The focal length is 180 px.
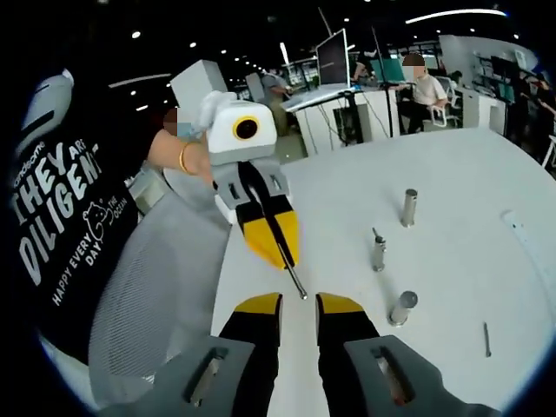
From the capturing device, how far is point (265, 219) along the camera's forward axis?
15.9 centimetres

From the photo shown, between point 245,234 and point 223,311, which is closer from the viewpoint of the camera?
point 245,234

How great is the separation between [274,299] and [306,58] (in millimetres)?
5093

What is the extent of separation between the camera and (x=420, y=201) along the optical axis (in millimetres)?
290

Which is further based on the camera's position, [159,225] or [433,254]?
[159,225]

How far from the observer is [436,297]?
6.34 inches

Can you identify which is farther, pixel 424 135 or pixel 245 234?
pixel 424 135

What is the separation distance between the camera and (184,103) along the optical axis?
11.293 ft

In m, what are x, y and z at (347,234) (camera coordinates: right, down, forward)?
(0.099, 0.039, 0.296)

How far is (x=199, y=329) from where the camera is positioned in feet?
0.91

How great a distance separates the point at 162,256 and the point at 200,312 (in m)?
0.13

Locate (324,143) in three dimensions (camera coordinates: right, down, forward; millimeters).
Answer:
(389, -749, 1898)

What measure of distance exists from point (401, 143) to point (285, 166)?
0.39m

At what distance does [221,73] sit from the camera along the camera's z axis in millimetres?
3629

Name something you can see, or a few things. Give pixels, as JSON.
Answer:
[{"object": "loose cotter pin", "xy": [486, 340]}]

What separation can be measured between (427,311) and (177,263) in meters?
0.41

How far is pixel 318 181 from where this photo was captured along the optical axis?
17.66 inches

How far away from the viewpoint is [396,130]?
1.68m
